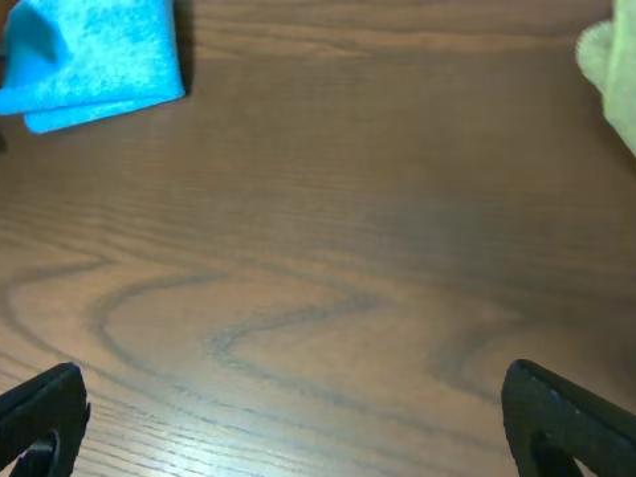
Would the point at (231, 253) be more than 59 centimeters from the camera in this shot? Answer yes or no.
No
Give me the difference in range between the point at (219, 449) and the point at (12, 411), the first being farther.
18.5 centimeters
How far away does the point at (475, 419) sit from the point where this was shot?
23.7 centimeters
How far does the point at (582, 382) lie from the point of view of this shot?
23.4 centimeters
What depth would a depth sensor at the camera report for the point at (146, 25)?
32.7 centimeters
Can you tell how far the point at (123, 435) is from the camera?
26.8 centimeters
